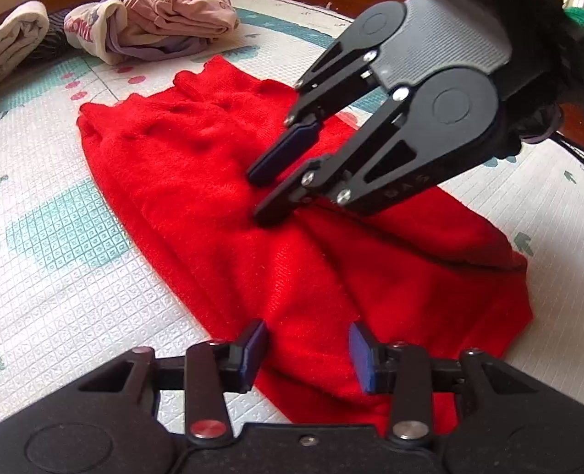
- How far back from the lens is the patterned play mat @ (34,275), in cm?
- 18.1 cm
- Identify the one closer to the camera: the surface at (387,200) or the red knit garment @ (226,210).
- the surface at (387,200)
- I need to know which is nearer the camera, the surface at (151,106) or the surface at (454,5).
- the surface at (454,5)
- What is the depth value of the surface at (297,365), in cm?
- 14.8 cm
- camera to the surface at (281,24) longer than camera to the surface at (439,285)? (Y/N)
- Y
- So how far away from us is the surface at (580,264) in this picture, in cm?
- 23.0 cm
